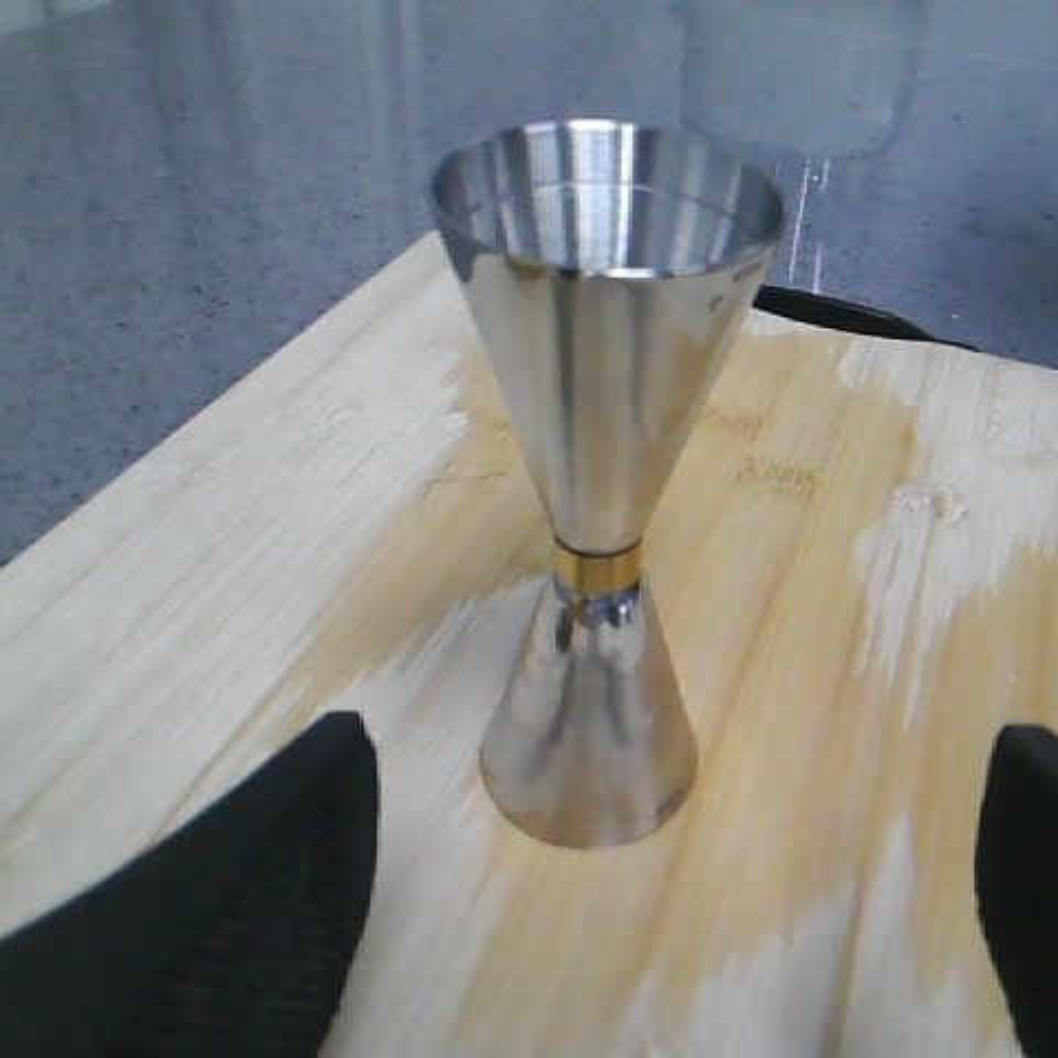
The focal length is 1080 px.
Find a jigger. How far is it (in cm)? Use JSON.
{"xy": [596, 488], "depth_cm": 15.3}
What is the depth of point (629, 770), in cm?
19.3
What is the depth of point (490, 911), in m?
0.182
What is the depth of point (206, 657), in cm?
22.0
